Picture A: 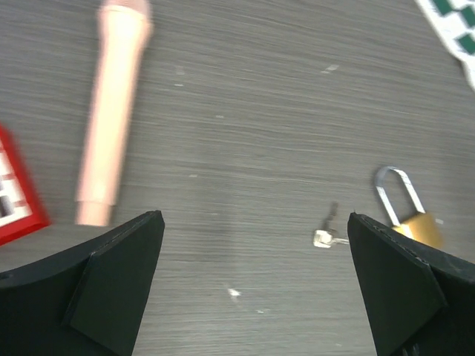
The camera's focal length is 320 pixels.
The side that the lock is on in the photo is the right.
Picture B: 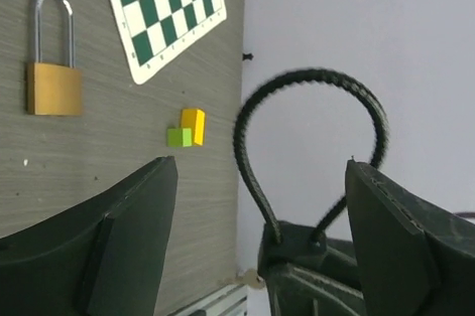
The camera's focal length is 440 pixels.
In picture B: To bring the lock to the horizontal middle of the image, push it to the right.
